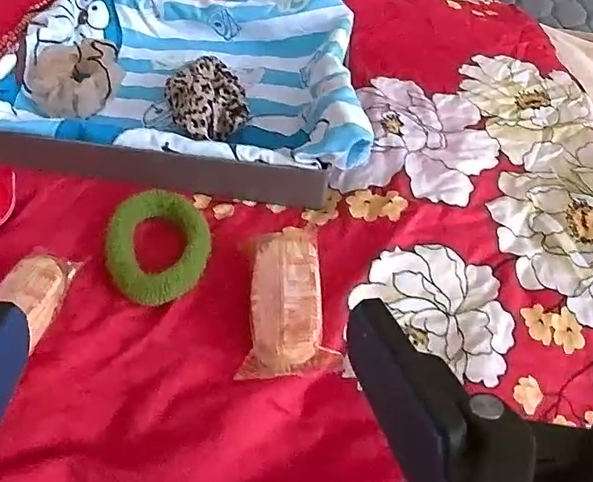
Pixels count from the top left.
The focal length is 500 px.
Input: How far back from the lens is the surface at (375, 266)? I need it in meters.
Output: Around 0.300m.
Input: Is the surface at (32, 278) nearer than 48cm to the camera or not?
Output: Yes
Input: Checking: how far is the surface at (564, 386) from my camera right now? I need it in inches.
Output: The depth is 10.2in.
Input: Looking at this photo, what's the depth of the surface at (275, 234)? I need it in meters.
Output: Approximately 0.299m.
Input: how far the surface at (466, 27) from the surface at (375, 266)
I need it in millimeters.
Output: Somewhere around 355mm.
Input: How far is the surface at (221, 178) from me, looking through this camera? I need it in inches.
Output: 13.3in from the camera.
